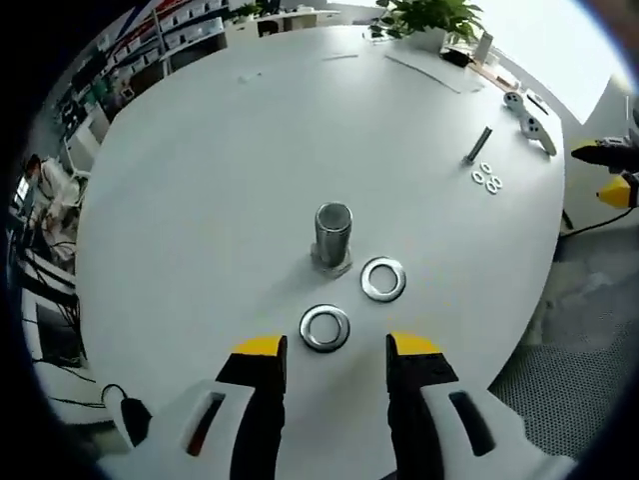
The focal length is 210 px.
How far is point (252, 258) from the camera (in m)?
0.165
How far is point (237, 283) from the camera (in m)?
0.156
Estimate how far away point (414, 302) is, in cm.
15.4
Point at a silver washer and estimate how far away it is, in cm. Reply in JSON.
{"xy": [373, 294], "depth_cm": 15.5}
